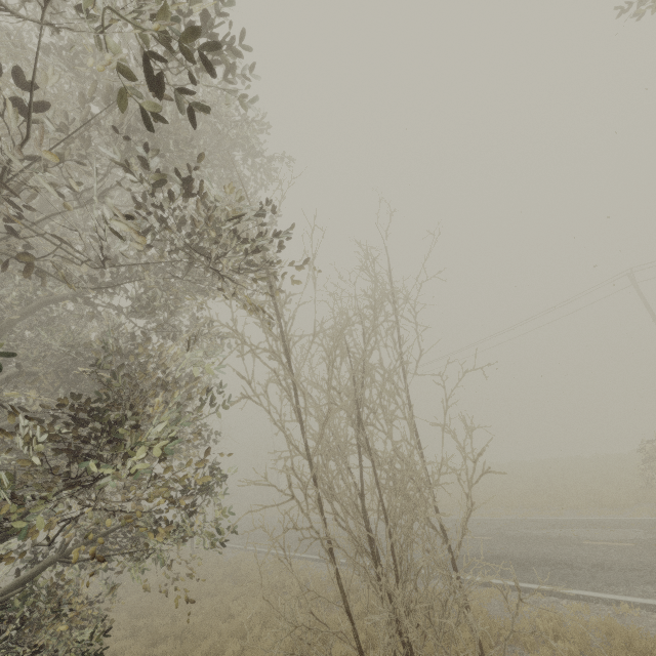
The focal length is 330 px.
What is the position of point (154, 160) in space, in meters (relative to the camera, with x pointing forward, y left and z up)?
(3.26, 1.73, 1.66)

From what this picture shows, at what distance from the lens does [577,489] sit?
18.9 m

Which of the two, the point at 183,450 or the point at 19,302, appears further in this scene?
the point at 183,450

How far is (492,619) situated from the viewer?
8.94 metres

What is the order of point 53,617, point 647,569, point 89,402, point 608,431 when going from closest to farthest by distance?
point 89,402
point 53,617
point 647,569
point 608,431

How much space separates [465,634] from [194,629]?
9067mm

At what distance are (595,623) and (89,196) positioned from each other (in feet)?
55.1

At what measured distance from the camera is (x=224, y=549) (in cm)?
2331

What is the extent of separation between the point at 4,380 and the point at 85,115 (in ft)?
19.7

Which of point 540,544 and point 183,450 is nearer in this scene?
point 183,450

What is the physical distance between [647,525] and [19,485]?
63.2ft

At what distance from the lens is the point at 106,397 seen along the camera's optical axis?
18.0 feet

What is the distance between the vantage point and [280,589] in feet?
46.5

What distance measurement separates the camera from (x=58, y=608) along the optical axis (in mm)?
6379

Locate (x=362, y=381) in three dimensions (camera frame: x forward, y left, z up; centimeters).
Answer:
(858, -90, -141)

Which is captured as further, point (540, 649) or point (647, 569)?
point (647, 569)

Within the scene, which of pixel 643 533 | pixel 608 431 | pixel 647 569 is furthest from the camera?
pixel 608 431

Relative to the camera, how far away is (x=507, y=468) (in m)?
31.4
